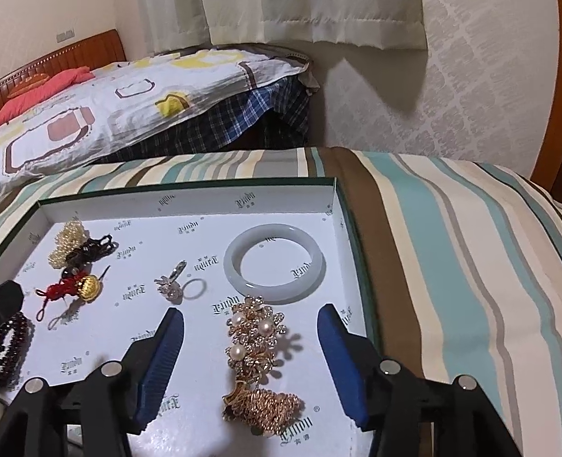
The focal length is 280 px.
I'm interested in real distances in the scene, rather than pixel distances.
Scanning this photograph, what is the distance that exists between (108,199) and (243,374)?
20.9 cm

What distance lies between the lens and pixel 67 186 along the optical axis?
31.9cm

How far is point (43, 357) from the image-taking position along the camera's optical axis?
0.434ft

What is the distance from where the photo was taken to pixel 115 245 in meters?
0.22

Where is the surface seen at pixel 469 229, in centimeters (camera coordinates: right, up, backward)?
(17.6, 0.2, -21.9)

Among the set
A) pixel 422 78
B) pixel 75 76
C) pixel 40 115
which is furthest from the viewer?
pixel 75 76

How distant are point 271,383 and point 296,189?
0.15m

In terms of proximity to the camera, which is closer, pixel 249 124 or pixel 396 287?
pixel 396 287

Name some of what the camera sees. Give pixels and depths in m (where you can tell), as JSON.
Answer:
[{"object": "ring", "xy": [178, 286]}, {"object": "jade bangle", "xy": [273, 261]}, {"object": "gold pearl brooch", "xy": [258, 356], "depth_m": 0.140}]

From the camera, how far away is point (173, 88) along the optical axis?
63.5 cm

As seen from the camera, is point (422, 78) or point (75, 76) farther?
point (75, 76)

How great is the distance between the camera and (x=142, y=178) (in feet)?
1.00

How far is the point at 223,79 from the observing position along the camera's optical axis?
2.177 ft

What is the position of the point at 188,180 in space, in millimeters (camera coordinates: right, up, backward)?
(-98, 53, -290)

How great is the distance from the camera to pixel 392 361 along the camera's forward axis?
0.08 m

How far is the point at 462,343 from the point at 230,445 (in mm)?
150

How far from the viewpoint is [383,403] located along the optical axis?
0.06 metres

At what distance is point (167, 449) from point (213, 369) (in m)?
0.06
